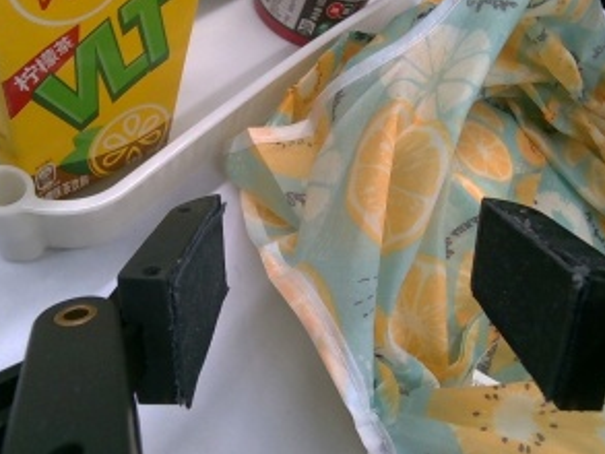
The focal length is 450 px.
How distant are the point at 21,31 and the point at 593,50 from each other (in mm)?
298

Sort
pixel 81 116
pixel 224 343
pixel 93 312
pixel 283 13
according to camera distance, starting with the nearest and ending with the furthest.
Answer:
pixel 93 312
pixel 81 116
pixel 224 343
pixel 283 13

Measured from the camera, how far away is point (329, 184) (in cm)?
14.9

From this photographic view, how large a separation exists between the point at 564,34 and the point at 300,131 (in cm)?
18.4

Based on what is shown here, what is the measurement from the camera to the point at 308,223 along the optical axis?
150mm

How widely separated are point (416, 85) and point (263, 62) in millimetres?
122

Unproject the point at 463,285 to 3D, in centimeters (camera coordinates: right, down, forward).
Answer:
(5.8, 2.1, 16.1)

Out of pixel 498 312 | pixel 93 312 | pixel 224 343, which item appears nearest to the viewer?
pixel 93 312

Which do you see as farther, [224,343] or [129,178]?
[224,343]

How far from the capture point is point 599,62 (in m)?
0.270

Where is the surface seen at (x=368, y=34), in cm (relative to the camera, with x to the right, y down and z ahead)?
(3.4, -9.9, 22.9)

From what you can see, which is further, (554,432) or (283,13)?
(283,13)

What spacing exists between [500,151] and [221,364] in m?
0.222

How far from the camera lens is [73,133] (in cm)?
15.0

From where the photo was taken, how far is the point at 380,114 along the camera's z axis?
0.144 m

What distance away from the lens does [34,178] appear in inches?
6.00

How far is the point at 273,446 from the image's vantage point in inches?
6.42

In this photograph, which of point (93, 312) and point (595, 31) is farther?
point (595, 31)

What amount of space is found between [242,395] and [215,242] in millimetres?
94

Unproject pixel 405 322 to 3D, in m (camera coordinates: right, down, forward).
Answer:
(0.033, 0.031, 0.145)

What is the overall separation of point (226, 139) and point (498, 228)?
0.427 ft

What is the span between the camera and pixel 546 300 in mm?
77

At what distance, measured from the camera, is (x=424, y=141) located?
5.56 inches
